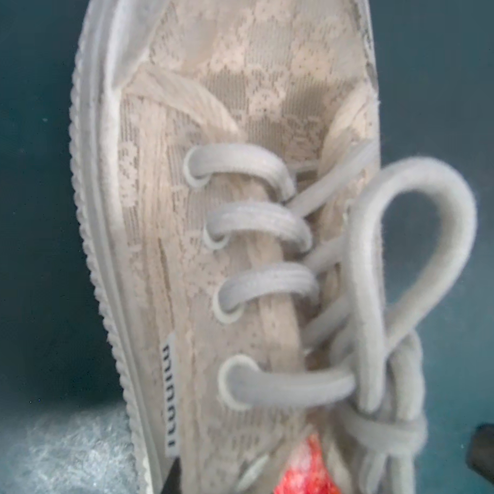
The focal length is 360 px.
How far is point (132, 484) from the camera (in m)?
0.139
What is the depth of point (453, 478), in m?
0.190
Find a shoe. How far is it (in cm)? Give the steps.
Pixel: (235, 192)
Opposite edges: (94, 284), (451, 284)
Size in the image = 451 - 94 = 357 px
Real size ≈ 9.5 cm
Distance from the camera = focal length * real size / size in the image = 360 * 9.5 / 357 = 9.6 cm
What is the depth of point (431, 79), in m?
0.168
